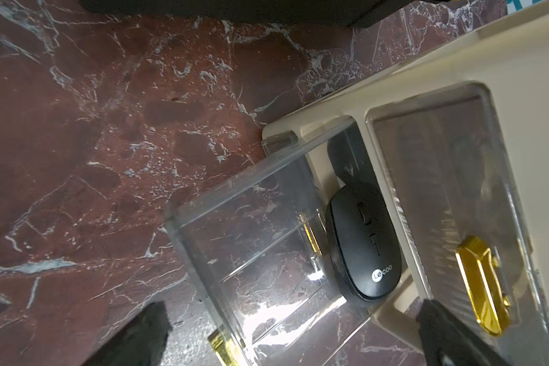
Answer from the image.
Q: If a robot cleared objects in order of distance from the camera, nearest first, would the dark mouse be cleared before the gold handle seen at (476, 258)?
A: No.
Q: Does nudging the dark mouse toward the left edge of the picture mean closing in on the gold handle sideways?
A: No.
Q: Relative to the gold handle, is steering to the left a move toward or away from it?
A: Away from.
